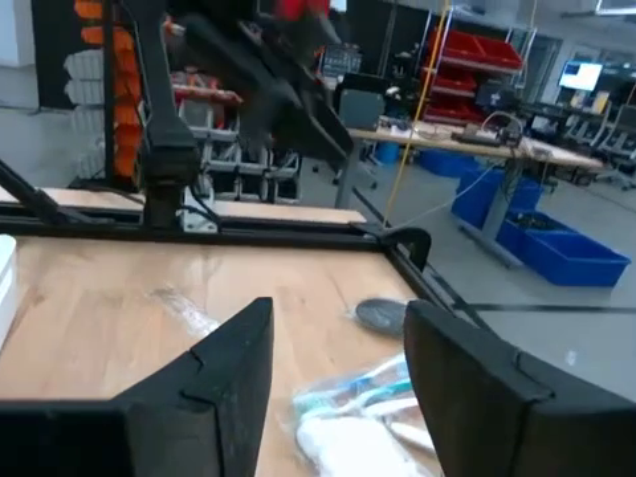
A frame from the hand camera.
**the depth at the spot at pixel (478, 264)? Report lengths in cm. Format: JSON**
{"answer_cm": 285}

**Which is nearest the camera out of the spot at pixel (439, 133) and the spot at pixel (113, 57)? Format: JSON**
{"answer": "spot at pixel (113, 57)"}

**Could you estimate how far the spot at pixel (9, 362) is from the camera? Report lengths in cm. Format: JSON**
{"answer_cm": 37}

**From this vantage point, how far off is the spot at pixel (447, 198)? Report lengths in cm. Format: JSON**
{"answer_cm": 405}

